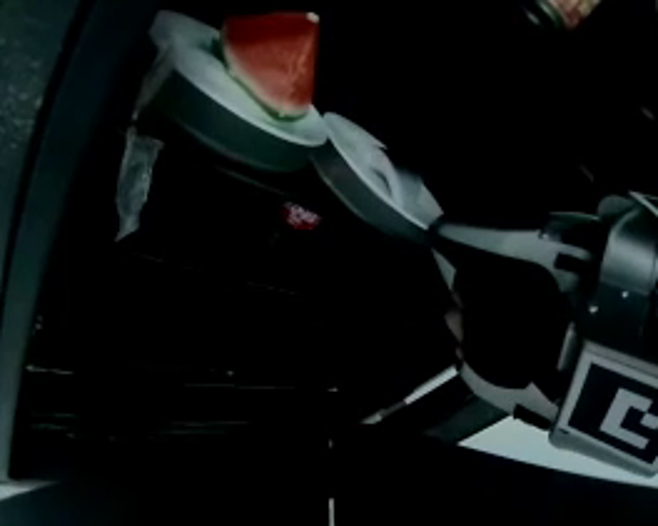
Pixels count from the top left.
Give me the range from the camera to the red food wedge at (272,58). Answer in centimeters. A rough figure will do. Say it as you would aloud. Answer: Twenty-two centimetres.
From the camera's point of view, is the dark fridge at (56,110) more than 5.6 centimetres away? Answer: Yes.
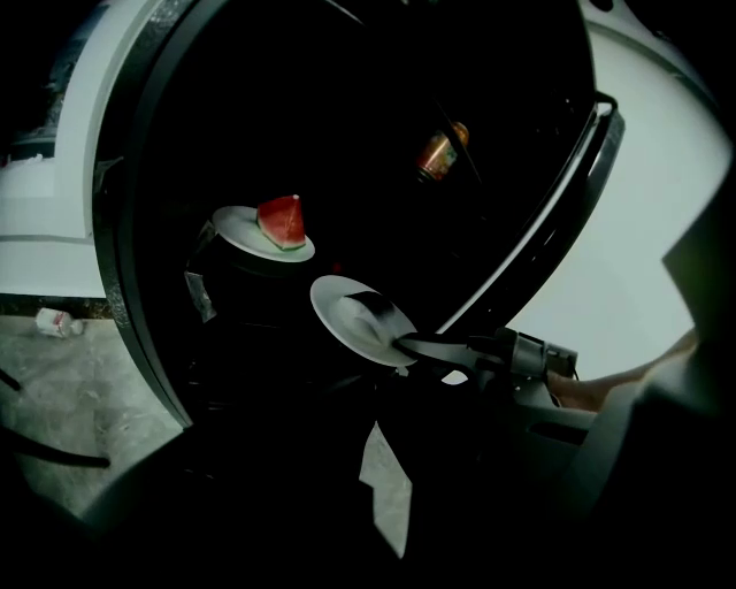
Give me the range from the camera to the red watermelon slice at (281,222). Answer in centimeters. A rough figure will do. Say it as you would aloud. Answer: Twenty centimetres.
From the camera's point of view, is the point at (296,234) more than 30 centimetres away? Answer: No.
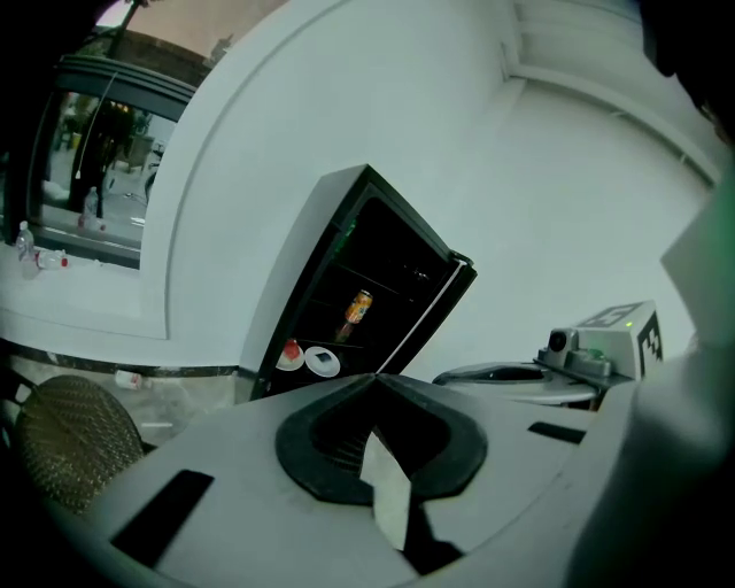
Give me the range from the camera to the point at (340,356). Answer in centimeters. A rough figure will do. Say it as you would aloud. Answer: Sixty-four centimetres.
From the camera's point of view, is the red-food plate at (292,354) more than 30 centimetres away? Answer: Yes.
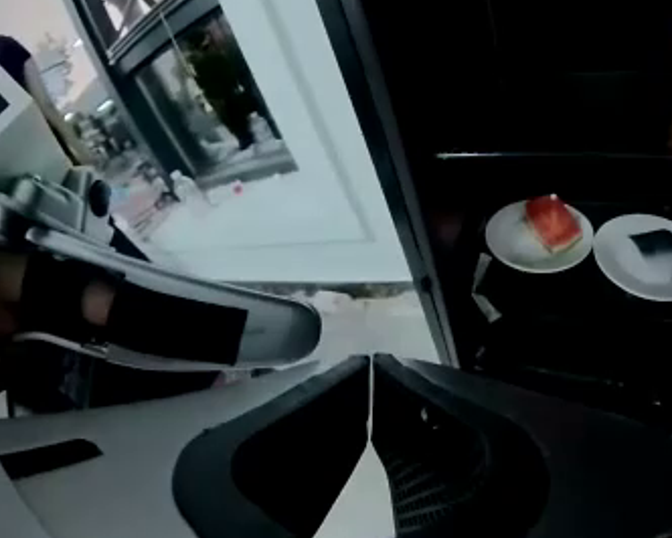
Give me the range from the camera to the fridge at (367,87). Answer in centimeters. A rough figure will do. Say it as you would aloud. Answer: Seventeen centimetres.
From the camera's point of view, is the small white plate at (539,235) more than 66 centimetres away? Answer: No.
